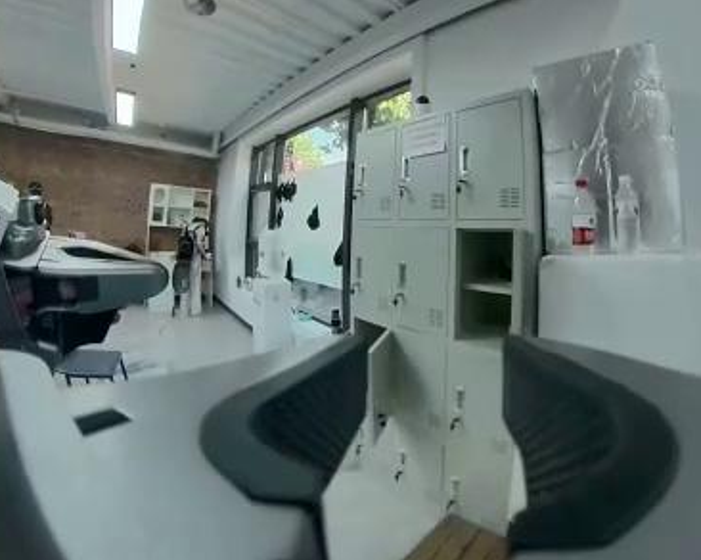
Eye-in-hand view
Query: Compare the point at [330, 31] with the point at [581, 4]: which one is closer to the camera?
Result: the point at [581, 4]
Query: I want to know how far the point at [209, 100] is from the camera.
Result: 3.29 meters
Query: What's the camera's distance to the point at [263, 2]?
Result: 1.47 meters
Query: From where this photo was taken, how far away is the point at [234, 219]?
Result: 4.41 meters
